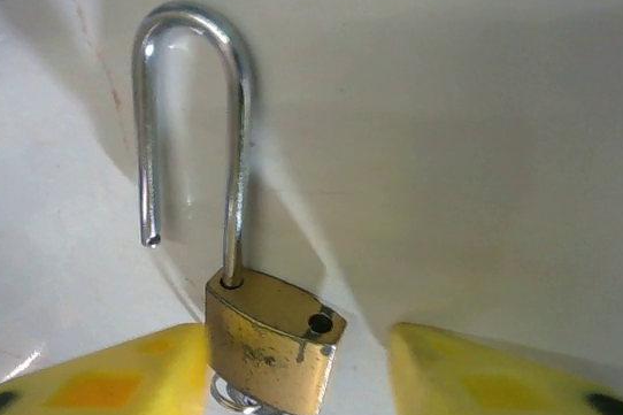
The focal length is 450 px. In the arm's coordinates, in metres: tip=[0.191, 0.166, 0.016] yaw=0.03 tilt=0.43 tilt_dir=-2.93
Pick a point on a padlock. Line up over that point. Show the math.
Padlock: at (272, 351)
Going straight down, the gripper lands at: (303, 345)
Gap right in the image ~ -0.003 m
Gap up in the image ~ 0.004 m
Image right, in the arm's axes = (cos(yaw), sin(yaw)) = (cos(0.03), sin(0.03)) = (1.000, 0.030)
Image up, in the arm's axes = (-sin(yaw), cos(yaw)) = (-0.030, 1.000)
Move = gap right * image right + gap up * image up = -0.003 * (1.000, 0.030) + 0.004 * (-0.030, 1.000) = (-0.003, 0.004) m
New position = tip + move = (0.191, 0.166) + (-0.003, 0.004) = (0.188, 0.170) m
Distance to move = sqrt((-0.003)**2 + 0.004**2) = 0.005 m
Lined up before the move (within 0.02 m)? 0.005 < 0.02, so yes
